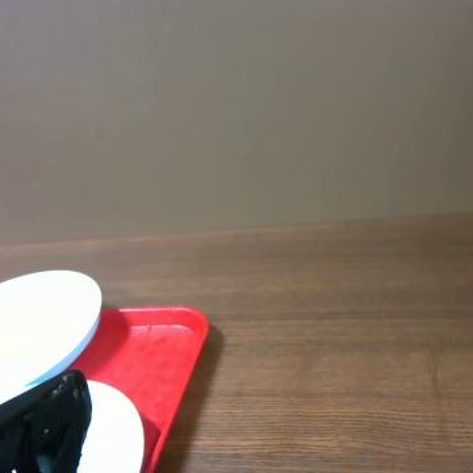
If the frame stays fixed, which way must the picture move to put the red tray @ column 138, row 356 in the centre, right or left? right
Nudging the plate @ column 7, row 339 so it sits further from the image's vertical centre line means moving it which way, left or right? left
